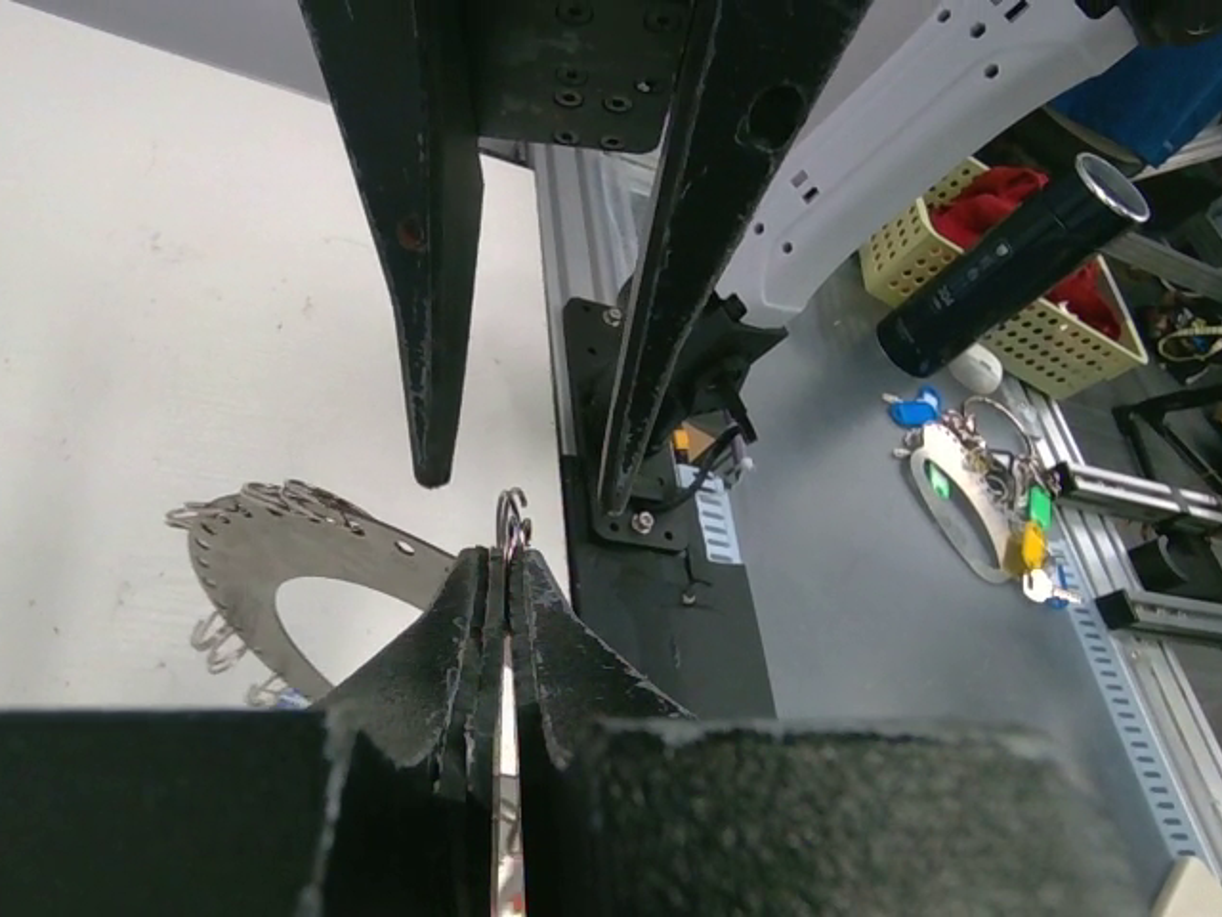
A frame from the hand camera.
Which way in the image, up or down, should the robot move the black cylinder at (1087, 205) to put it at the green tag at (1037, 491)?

Down.

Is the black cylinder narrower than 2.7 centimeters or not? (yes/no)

No.

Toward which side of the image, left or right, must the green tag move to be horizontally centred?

Left.

